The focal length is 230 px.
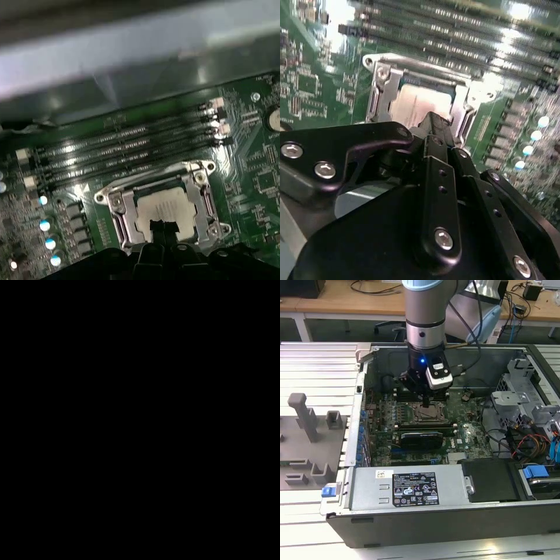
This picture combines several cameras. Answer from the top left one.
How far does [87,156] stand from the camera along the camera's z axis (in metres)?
0.187

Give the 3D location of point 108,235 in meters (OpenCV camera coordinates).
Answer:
(-0.026, 0.079, 0.191)

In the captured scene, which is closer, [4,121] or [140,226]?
[4,121]

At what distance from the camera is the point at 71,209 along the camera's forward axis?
183mm

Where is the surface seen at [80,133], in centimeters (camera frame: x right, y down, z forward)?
(-4.7, -0.5, 18.7)

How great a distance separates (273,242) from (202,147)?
4.30 inches

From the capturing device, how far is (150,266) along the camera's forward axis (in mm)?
93

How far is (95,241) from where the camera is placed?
7.53 inches

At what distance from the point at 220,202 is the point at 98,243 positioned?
0.109 metres

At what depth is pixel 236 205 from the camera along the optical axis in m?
0.196

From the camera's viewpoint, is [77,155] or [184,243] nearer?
[184,243]

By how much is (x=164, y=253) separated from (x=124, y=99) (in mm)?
92

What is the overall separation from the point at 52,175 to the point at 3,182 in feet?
0.117

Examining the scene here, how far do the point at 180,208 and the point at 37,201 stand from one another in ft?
0.377

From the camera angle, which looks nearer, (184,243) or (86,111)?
(184,243)

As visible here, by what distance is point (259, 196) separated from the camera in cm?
19.6

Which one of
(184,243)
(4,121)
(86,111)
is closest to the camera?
(184,243)

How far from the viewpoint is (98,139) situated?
0.614 ft

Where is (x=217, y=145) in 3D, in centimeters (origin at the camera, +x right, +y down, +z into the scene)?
(6.5, 0.5, 18.8)

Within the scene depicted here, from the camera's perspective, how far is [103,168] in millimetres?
189

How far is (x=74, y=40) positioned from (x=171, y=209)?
0.552ft

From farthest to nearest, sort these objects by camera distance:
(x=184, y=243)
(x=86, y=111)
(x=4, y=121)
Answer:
(x=86, y=111) → (x=4, y=121) → (x=184, y=243)

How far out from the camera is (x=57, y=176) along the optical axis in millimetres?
186
